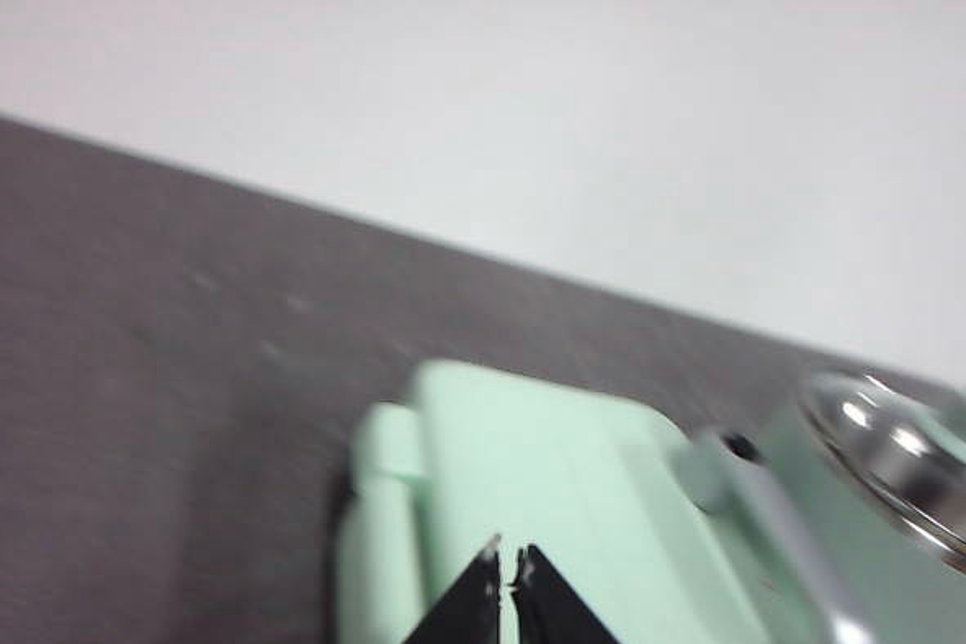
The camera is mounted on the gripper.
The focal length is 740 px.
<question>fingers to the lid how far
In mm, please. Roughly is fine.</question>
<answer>Around 322 millimetres</answer>
